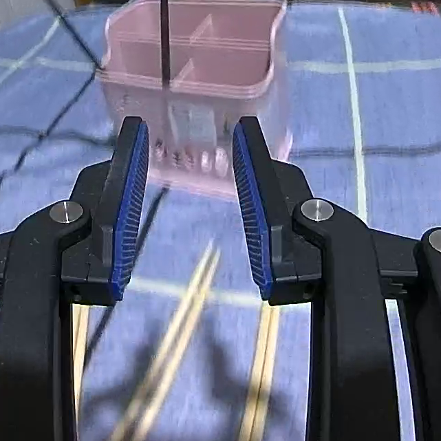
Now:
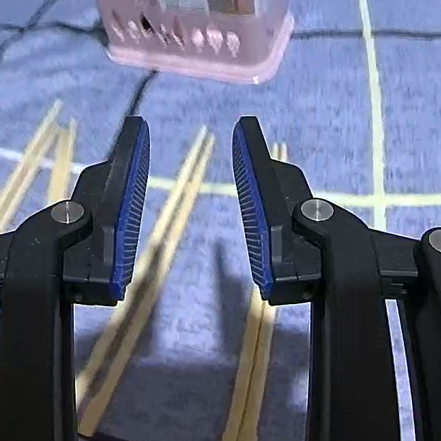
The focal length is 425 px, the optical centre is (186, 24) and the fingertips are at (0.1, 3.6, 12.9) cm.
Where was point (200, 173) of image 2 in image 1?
[207, 284]
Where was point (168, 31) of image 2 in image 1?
[178, 151]
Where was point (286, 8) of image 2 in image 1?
[286, 127]
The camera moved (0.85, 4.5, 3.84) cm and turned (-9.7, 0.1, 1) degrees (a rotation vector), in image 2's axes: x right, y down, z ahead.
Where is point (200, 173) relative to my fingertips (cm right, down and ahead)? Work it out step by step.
Match in image 1: (207, 284)
Lens distortion: too large to triangulate
Estimated depth ≈ 24.5 cm
Right of the camera ≈ 0.9 cm
Down from the camera ≈ 9.0 cm
Offset = (right, down, depth) - fingertips = (0.9, 9.0, 24.5) - (0.1, 3.6, 12.9) = (0.8, 5.4, 11.6) cm
Between the fingers? no
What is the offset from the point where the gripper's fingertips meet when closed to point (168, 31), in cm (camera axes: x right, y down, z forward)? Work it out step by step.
Match in image 1: (178, 151)
Lens distortion: too large to triangulate
Estimated depth ≈ 31.8 cm
Right of the camera = (x - centre x) × depth / focal length = (168 - 186) × 31.8 / 425 = -1.3 cm
Down from the camera = (y - centre y) × depth / focal length = (31 - 24) × 31.8 / 425 = 0.5 cm
Offset = (right, down, depth) - fingertips = (-1.3, 0.5, 31.8) - (0.1, 3.6, 12.9) = (-1.4, -3.1, 18.9) cm
Between the fingers? no
